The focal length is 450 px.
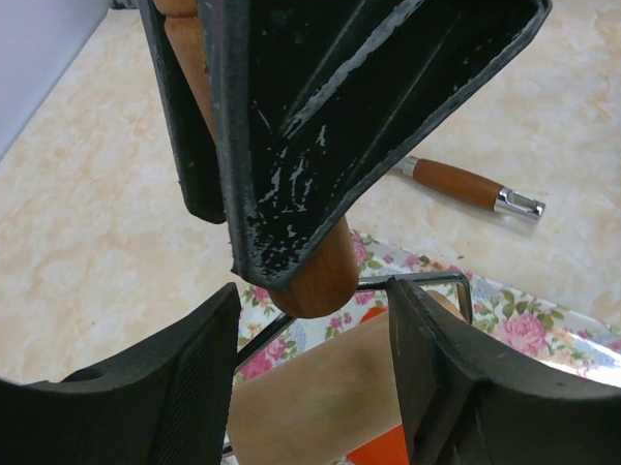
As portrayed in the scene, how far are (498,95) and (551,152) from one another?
0.086m

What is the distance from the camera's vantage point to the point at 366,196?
41.7cm

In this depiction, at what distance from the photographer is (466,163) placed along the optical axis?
0.411 meters

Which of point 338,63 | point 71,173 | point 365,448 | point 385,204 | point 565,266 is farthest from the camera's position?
point 71,173

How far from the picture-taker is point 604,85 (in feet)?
1.387

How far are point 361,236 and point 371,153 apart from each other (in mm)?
300

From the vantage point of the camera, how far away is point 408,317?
126 mm

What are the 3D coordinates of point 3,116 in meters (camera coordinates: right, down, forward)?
(-0.398, -0.151, 0.584)

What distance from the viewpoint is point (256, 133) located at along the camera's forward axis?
8.1 cm

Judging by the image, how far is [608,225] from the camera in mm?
352

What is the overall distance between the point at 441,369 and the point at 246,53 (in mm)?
74

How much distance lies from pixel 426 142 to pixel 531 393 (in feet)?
1.302

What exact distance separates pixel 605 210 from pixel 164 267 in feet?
1.284

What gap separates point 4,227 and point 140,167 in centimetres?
16.5

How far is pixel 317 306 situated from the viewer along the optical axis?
12.6cm

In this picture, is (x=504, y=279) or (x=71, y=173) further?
(x=71, y=173)

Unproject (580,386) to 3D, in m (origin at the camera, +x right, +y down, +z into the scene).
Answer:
(0.042, 0.024, 0.067)

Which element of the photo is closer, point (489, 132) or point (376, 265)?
point (376, 265)

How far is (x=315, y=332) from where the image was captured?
356 mm

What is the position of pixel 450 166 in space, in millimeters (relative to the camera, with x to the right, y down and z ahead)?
(123, -58, 389)

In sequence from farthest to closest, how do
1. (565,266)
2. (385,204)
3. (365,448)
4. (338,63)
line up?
1. (385,204)
2. (565,266)
3. (365,448)
4. (338,63)

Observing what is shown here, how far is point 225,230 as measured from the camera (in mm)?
433

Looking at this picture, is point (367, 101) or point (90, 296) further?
point (90, 296)
